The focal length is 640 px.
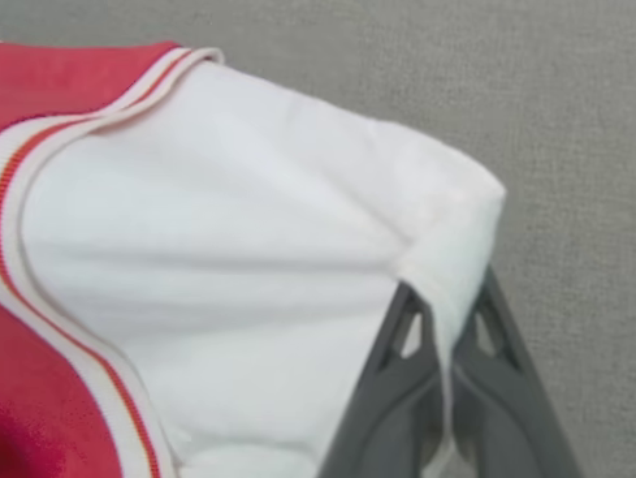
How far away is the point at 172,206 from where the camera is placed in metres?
0.147

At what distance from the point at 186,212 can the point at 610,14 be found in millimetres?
282

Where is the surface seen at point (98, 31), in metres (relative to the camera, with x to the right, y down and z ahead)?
(-0.110, -0.106, 0.346)

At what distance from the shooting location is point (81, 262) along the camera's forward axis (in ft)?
0.509

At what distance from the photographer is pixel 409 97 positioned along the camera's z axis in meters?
0.303

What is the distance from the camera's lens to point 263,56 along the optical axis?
32.4 cm

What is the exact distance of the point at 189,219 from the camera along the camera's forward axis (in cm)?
14.6

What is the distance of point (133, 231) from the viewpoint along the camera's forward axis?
0.150m

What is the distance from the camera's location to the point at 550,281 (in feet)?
0.828

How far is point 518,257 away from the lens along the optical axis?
258 millimetres

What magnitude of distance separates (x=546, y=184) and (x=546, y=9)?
117mm

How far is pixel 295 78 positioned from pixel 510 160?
0.112m

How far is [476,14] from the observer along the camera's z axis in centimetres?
33.0

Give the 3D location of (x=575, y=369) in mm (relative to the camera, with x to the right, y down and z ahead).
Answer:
(100, 51, 236)

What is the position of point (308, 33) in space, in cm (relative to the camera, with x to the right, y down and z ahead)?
(-0.4, -10.6, 33.1)

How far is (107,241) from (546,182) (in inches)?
7.57
